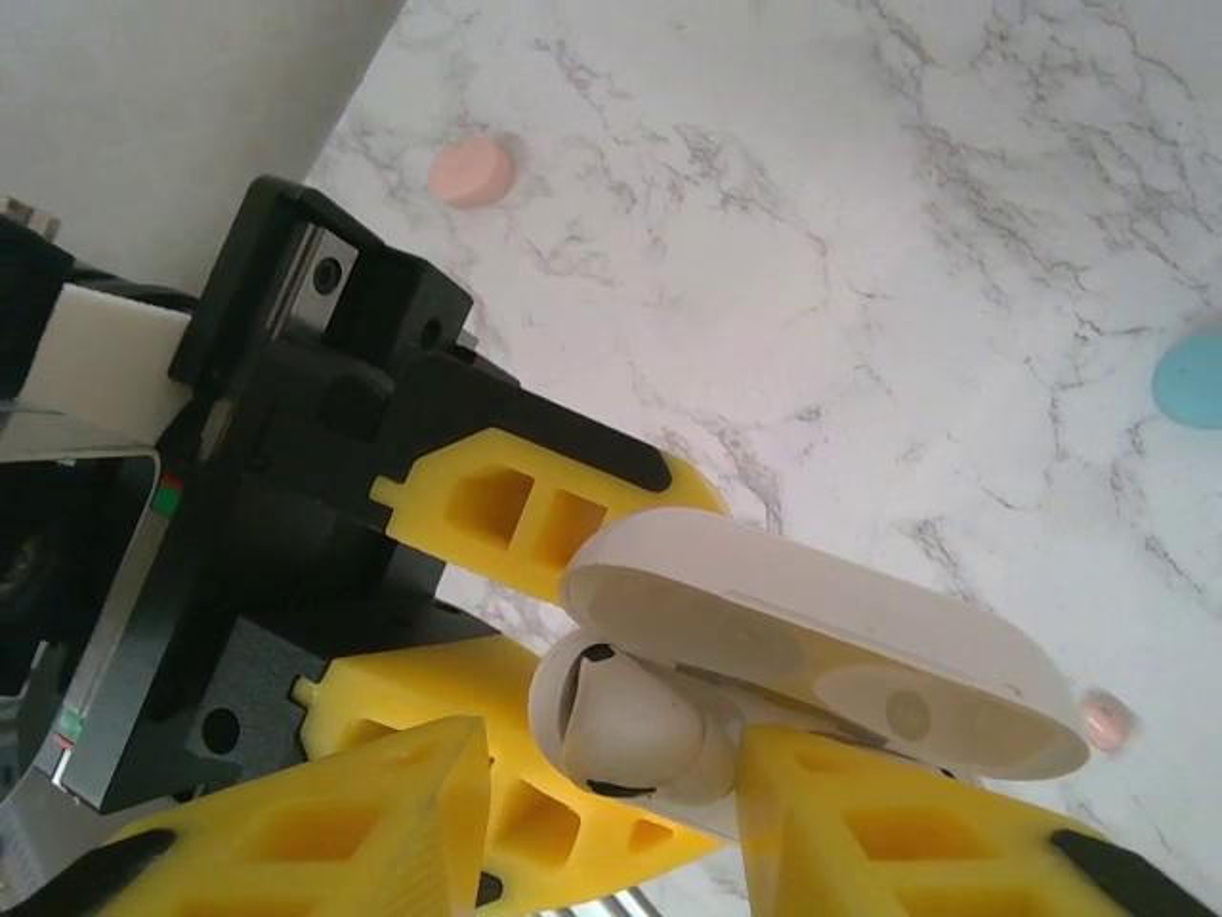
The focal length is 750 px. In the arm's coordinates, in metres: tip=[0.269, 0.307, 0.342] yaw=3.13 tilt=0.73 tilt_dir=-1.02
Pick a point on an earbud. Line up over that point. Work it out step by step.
Earbud: at (640, 717)
Going straight down, the gripper lands at: (622, 742)
Gap right in the picture ≈ 0.003 m
Gap up in the picture ≈ 0.003 m
Picture right, in the arm's axes = (cos(yaw), sin(yaw)) = (cos(3.13), sin(3.13)) = (-1.000, 0.012)
Picture up, in the arm's axes = (-sin(yaw), cos(yaw)) = (-0.012, -1.000)
Move = gap right × picture right + gap up × picture up = 0.003 × (-1.000, 0.012) + 0.003 × (-0.012, -1.000) = (-0.003, -0.003) m
New position = tip + move = (0.269, 0.307) + (-0.003, -0.003) = (0.266, 0.304) m
Distance to move = √((-0.003)² + (-0.003)²) = 0.004 m
Already lined up (within 0.02 m)? 0.004 < 0.02, so yes
